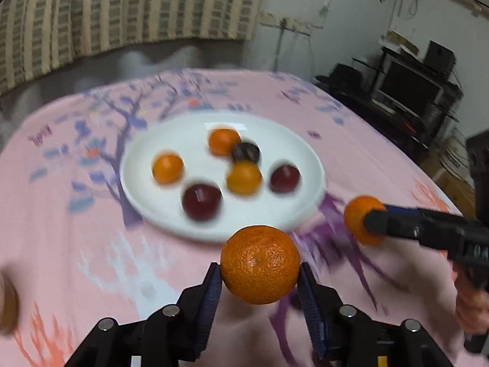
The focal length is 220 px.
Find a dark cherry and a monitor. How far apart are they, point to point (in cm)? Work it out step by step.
Dark cherry: at (202, 198), depth: about 20.2 cm
Monitor: at (405, 87), depth: about 104.5 cm
Offset across the image: about 129.6 cm
Depth offset = 104.5 - 20.2 = 84.3 cm
Distance = sqrt(offset across the image^2 + depth offset^2) = sqrt(129.6^2 + 84.3^2) = 154.6 cm
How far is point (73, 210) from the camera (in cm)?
20.0
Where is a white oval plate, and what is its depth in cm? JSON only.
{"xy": [184, 135], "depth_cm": 31.1}
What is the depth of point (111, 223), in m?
0.205
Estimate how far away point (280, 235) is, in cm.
11.9
